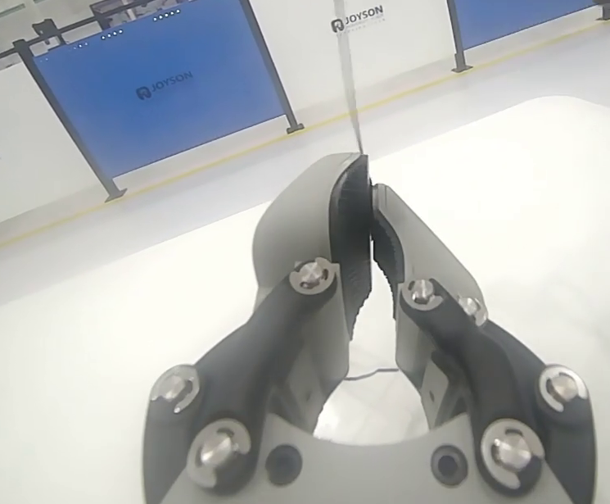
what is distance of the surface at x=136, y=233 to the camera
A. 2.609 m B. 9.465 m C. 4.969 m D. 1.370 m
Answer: A. 2.609 m
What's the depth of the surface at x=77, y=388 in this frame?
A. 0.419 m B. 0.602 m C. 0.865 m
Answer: A. 0.419 m
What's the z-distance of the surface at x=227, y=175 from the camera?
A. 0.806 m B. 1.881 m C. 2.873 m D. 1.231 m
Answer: C. 2.873 m
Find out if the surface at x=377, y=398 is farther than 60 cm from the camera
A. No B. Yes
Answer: A. No
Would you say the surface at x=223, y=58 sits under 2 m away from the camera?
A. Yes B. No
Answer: B. No
